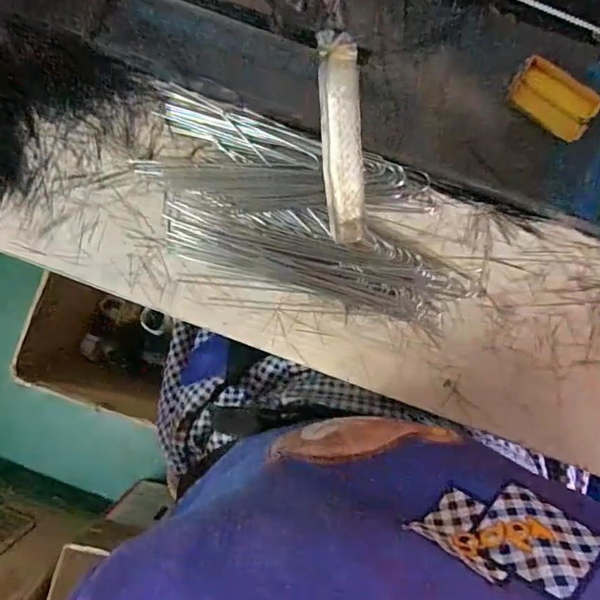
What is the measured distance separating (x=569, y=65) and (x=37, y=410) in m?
1.340

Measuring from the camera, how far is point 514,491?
0.231 m

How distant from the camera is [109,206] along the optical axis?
37.7 cm

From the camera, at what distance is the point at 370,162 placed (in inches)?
13.52

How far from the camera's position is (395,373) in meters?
0.367

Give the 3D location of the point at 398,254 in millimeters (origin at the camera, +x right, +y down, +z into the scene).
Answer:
(70, -33, 355)

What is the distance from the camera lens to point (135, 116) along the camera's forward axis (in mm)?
370

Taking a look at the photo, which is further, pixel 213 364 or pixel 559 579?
pixel 213 364

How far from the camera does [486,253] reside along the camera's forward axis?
359 mm

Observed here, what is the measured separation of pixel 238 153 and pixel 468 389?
0.249 m

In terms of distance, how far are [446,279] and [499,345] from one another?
6.4cm

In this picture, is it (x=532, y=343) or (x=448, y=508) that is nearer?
(x=448, y=508)

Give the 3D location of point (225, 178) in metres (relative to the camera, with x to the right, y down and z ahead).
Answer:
(-0.054, -0.088, 0.364)

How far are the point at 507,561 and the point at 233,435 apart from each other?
261mm

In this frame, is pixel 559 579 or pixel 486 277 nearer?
pixel 559 579

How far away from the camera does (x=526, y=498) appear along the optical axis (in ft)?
0.743

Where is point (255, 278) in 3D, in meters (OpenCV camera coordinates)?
(-0.032, -0.016, 0.372)

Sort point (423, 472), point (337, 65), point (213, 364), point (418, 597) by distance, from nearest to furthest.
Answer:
point (418, 597), point (337, 65), point (423, 472), point (213, 364)

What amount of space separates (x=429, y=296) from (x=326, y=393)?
0.357ft

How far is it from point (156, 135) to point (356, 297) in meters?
0.189

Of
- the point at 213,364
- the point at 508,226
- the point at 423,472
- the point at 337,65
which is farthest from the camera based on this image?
the point at 213,364

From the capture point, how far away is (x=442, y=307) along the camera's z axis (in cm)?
36.4

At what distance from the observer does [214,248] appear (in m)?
0.372
